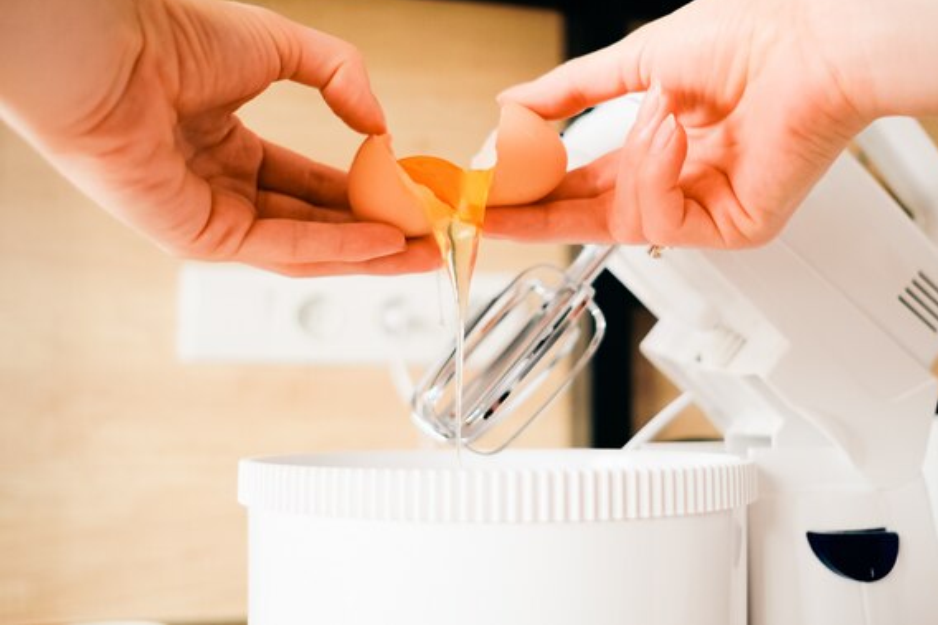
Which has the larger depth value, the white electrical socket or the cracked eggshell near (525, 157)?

The white electrical socket

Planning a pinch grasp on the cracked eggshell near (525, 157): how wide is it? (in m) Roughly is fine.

About 0.04 m

